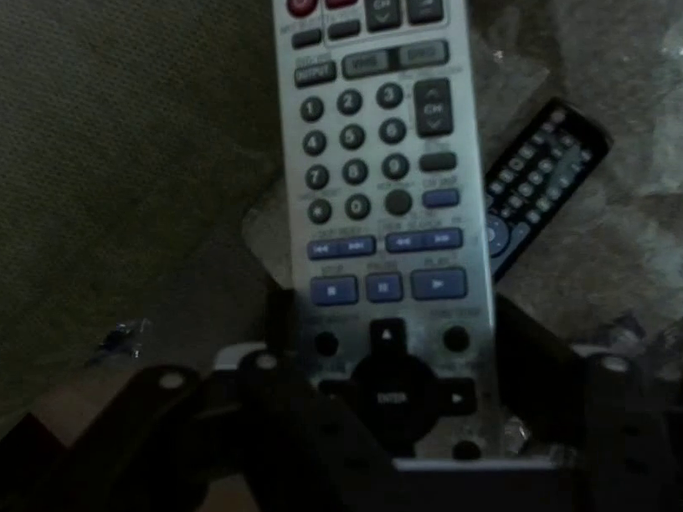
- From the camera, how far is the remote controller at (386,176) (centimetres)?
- Roughly 16.2 cm.
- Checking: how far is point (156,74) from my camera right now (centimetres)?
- Roughly 28.1 cm.
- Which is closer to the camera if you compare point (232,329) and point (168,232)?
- Point (168,232).
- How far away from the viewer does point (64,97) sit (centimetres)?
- Roughly 27.5 cm.
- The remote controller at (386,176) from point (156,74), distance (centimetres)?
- Roughly 16.8 cm.
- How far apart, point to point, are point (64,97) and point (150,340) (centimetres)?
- Roughly 72.1 cm.
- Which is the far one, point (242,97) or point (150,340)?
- Point (150,340).
